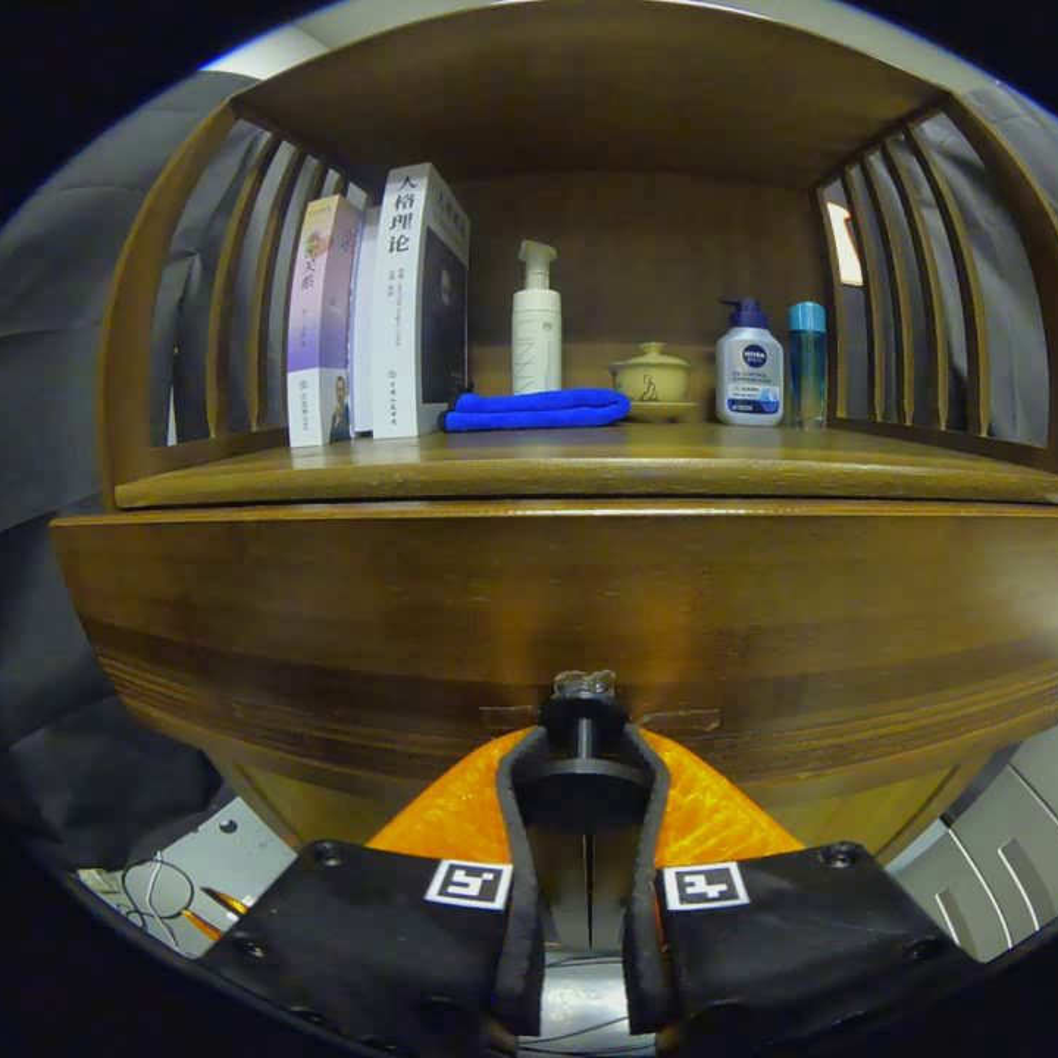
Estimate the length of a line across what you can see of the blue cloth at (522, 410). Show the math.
Real size ≈ 13.3 cm
Endpoints: (446, 414), (630, 406)
Size in the image = √((630 - 446)² + (414 - 406)²) = 184 px
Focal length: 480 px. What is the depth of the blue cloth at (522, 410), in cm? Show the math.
Depth = focal length · real size / size in the image = 480 · 13.3 / 184 = 34.7 cm
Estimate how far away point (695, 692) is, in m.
0.15
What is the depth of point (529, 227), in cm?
40.9
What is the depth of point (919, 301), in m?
0.28
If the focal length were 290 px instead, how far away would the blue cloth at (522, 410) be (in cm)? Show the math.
Depth = focal length · real size / size in the image = 290 · 13.3 / 184 = 21.0 cm
